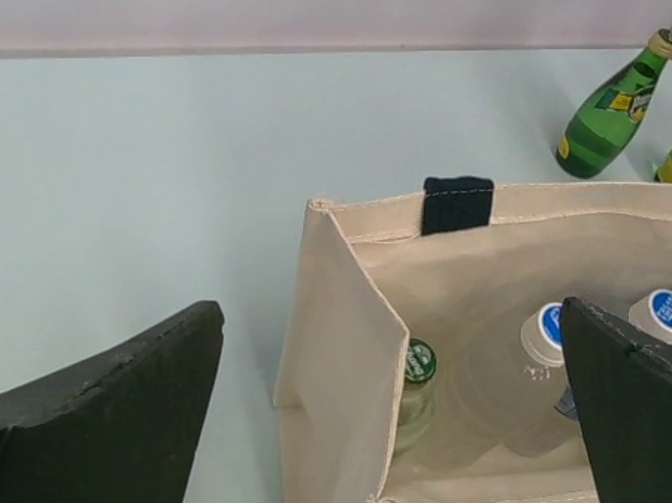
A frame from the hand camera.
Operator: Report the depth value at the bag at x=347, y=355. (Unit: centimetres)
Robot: 28.8 centimetres from the camera.
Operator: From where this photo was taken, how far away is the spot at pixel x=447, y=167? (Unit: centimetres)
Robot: Its depth is about 63.8 centimetres.
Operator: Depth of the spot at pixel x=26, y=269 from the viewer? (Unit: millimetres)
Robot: I'd estimate 494 millimetres.
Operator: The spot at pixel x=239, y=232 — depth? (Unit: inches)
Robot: Around 21.5 inches.
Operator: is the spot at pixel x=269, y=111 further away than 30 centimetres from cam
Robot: yes
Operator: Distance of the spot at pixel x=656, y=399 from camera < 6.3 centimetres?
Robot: no
